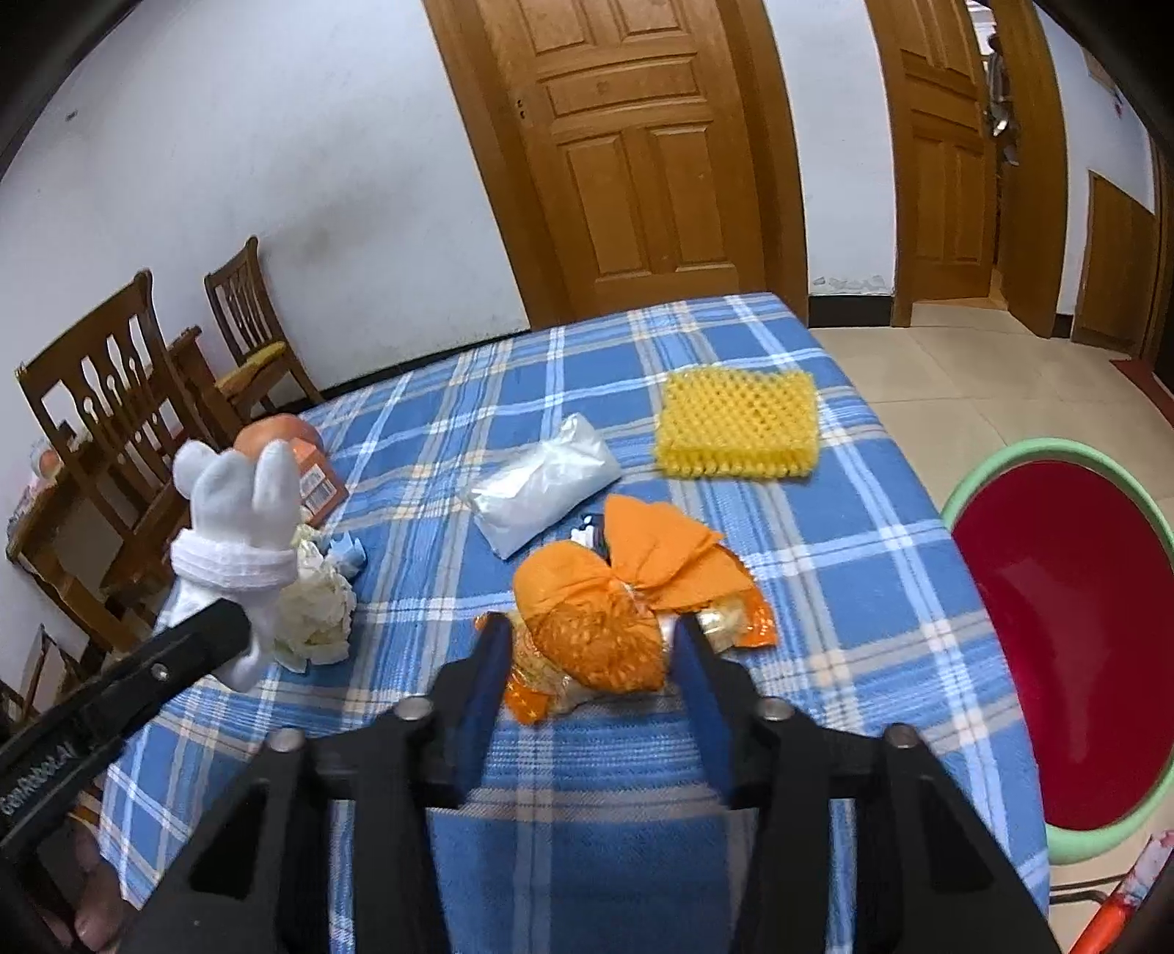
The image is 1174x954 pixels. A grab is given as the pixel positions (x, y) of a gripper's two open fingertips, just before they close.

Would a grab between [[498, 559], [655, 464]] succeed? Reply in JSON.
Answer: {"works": false, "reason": "slips"}

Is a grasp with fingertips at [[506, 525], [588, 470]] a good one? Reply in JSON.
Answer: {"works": false, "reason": "too_narrow"}

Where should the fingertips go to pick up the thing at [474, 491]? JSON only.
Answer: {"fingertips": [[475, 550], [615, 448]]}

